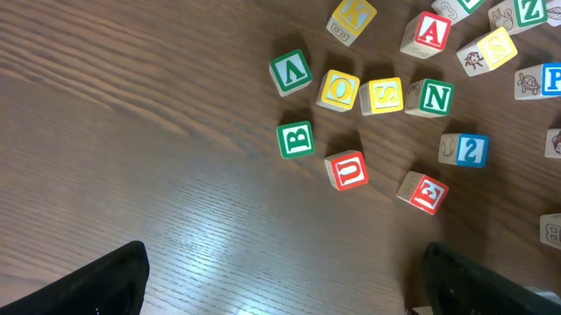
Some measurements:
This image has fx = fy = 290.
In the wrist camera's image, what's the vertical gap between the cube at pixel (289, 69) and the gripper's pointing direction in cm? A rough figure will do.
up by 3
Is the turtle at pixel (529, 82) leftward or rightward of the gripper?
right
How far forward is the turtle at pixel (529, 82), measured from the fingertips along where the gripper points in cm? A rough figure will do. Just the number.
21
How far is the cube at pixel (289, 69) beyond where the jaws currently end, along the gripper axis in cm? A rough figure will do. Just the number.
19
